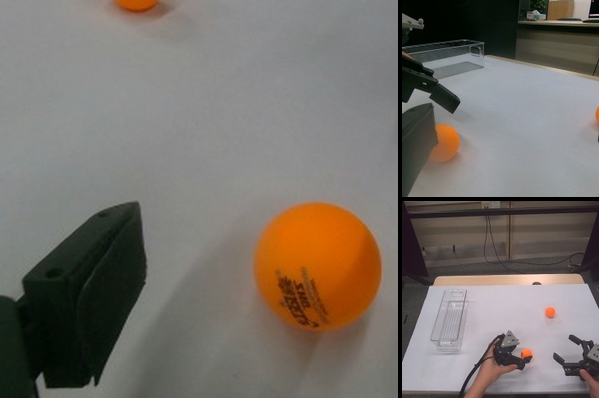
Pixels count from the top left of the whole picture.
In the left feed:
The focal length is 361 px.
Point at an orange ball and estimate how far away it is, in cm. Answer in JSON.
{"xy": [319, 267], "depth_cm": 10.0}
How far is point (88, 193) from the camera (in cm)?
15.0
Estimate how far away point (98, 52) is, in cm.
21.1
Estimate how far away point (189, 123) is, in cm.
18.3
